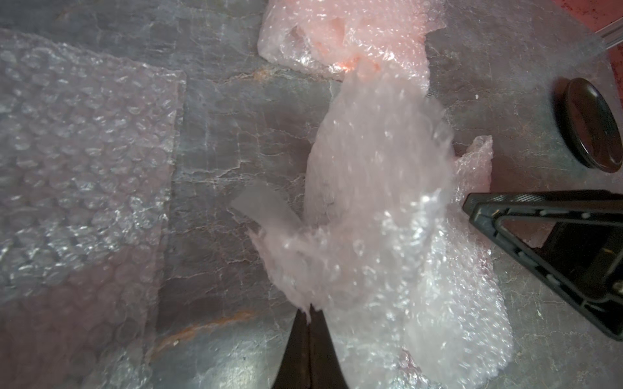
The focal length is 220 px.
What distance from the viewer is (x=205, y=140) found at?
15.2 cm

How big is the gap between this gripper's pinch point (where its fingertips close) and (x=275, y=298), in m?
0.06

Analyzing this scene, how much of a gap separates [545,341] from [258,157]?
0.35 metres

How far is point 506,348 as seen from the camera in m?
0.16

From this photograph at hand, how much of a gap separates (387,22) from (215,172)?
0.18 metres

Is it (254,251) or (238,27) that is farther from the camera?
(238,27)

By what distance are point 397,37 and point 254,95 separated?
130 millimetres

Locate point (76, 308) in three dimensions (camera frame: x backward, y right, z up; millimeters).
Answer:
(-113, -122, -57)

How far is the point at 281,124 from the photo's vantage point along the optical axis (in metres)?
0.17

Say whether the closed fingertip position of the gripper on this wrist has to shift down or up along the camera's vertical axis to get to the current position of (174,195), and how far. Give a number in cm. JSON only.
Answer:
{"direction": "up", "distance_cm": 4.9}

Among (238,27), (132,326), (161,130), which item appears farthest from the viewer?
(238,27)

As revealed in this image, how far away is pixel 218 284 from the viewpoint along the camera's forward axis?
13.8 cm

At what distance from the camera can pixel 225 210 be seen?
0.15 m

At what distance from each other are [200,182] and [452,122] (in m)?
0.27

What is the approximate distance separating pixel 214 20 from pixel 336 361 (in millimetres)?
221

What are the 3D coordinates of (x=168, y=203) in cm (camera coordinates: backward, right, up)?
(-13.7, -8.9, -0.6)

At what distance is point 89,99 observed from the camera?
0.434 ft

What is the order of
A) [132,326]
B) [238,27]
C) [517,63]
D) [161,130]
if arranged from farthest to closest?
[517,63] → [238,27] → [161,130] → [132,326]

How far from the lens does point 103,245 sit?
122 mm

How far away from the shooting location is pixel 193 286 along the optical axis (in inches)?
5.24

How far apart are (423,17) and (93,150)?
28.8cm

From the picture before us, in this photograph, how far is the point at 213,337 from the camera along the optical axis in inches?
5.20

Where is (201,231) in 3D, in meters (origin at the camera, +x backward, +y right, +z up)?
(-0.141, -0.069, -0.024)

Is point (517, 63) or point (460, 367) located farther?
point (517, 63)

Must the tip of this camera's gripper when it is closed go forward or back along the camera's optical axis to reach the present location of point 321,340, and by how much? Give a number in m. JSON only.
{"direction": "back", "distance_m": 0.022}

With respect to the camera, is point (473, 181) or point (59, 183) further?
point (473, 181)

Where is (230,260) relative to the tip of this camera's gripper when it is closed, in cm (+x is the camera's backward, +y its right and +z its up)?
(-4.8, -5.2, 0.9)
